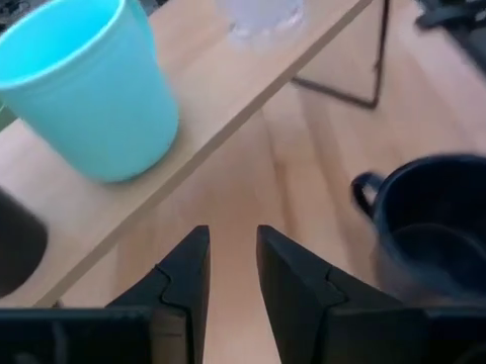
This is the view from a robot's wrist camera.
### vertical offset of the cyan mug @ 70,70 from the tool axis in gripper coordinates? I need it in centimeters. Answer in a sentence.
The up/down offset of the cyan mug @ 70,70 from the tool axis, in the end effector's frame, is 5.4 cm up.

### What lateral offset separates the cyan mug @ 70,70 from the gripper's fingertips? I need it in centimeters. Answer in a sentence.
The left-right offset of the cyan mug @ 70,70 with respect to the end effector is 6.9 cm to the left.

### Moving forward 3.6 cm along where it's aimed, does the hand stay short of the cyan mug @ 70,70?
yes

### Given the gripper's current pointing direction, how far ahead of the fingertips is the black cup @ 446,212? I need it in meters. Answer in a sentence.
For the fingertips to be even with the black cup @ 446,212, the arm must advance 0.141 m.

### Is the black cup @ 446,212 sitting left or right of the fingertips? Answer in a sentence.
To reach the black cup @ 446,212, the hand has to go right.

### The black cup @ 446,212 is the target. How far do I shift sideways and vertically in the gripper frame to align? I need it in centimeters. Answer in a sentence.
To line the gripper up with the black cup @ 446,212 in its own frame, it should move 18.3 cm to the right and 5.4 cm down.

